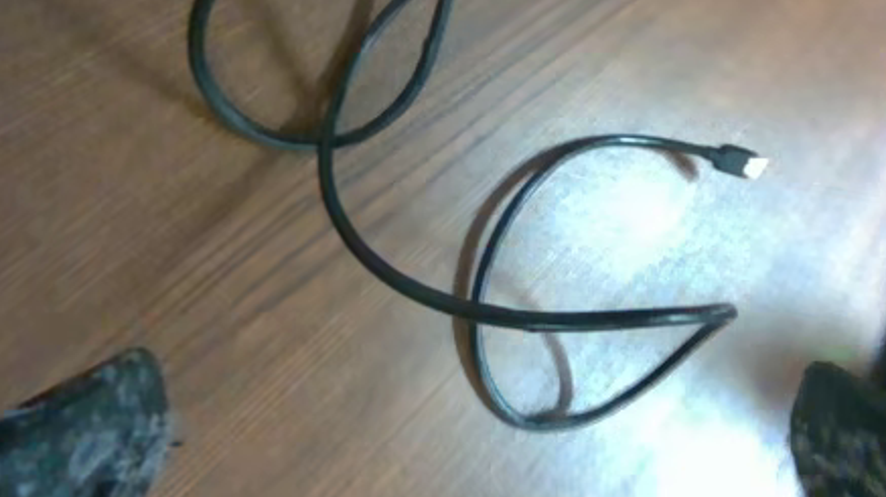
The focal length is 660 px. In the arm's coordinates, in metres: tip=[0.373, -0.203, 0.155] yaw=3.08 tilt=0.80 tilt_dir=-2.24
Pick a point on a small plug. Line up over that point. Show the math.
Small plug: pixel (736, 161)
Going straight down, the gripper lands at: (253, 319)
Error right in the picture ≈ 0.250 m
Error up in the picture ≈ 0.081 m
Picture right, in the arm's axes = (cos(yaw), sin(yaw)) = (cos(3.08), sin(3.08)) = (-0.998, 0.062)
Picture up, in the arm's axes = (-sin(yaw), cos(yaw)) = (-0.062, -0.998)
Move = error right · picture right + error up · picture up = 0.250 · (-0.998, 0.062) + 0.081 · (-0.062, -0.998) = (-0.255, -0.065) m
New position = tip + move = (0.373, -0.203) + (-0.255, -0.065) = (0.118, -0.268) m
Length of the move = √((-0.255)² + (-0.065)²) = 0.263 m
Already lined up (within 0.02 m)? 0.263 ≥ 0.02, so no
